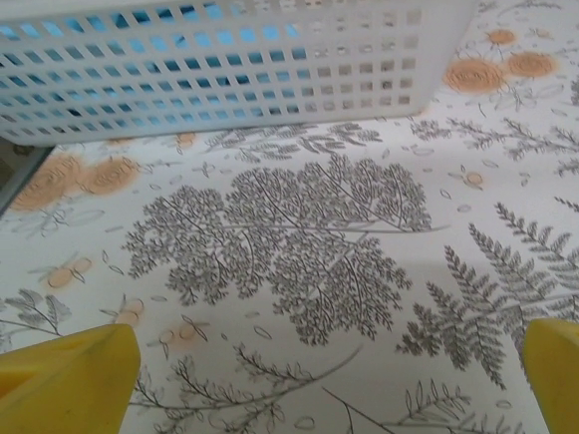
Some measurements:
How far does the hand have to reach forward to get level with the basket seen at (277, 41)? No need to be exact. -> Around 12 cm to go.
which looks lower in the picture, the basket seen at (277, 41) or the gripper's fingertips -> The gripper's fingertips are lower in the picture.
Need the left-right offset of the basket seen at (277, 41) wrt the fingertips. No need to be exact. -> Probably 2 cm left.
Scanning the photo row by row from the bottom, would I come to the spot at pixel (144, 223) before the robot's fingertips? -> No.
